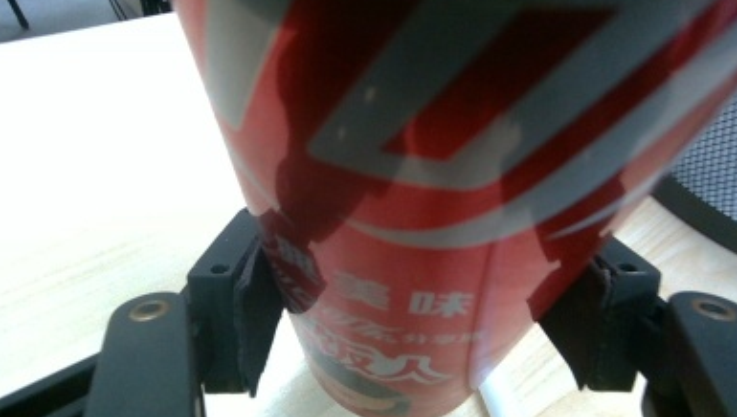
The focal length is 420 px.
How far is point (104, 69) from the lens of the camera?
0.25m

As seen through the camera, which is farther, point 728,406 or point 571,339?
point 571,339

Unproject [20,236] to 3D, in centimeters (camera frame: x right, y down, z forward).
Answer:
(-14.7, 1.2, 17.2)

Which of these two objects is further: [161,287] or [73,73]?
[73,73]

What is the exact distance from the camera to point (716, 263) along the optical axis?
0.21 m

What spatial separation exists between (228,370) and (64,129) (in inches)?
8.20

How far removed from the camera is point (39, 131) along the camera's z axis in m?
0.21

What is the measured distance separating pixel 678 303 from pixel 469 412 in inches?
4.15

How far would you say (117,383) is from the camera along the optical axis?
0.166 ft

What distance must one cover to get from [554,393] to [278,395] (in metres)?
0.10

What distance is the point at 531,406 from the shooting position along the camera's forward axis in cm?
15.6

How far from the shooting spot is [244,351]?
0.07 metres

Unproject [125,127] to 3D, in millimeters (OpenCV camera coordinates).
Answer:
(-131, -44, 221)

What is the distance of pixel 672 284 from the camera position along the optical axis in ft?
0.66

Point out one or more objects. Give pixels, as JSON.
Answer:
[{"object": "can", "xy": [456, 163]}]

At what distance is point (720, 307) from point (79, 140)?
0.26 m

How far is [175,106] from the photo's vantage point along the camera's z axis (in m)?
0.24

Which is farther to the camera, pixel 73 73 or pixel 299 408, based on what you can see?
pixel 73 73
